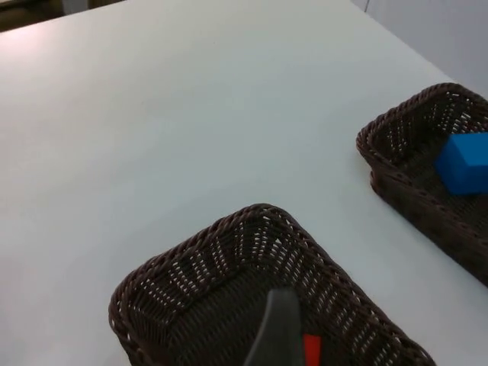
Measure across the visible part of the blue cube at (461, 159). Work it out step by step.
True span ~ 6.8 cm
Opposite edges: (461, 134), (461, 194)
Span in pixels = 194 - 134 = 60 px
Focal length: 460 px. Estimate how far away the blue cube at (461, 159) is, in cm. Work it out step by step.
Depth = focal length * true span / span in pixels = 460 * 6.8 / 60 = 52.1 cm
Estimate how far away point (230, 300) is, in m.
0.455
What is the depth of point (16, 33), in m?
0.716
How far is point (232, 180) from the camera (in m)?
0.563
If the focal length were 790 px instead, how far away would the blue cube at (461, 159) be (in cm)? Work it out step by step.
Depth = focal length * true span / span in pixels = 790 * 6.8 / 60 = 89.5 cm
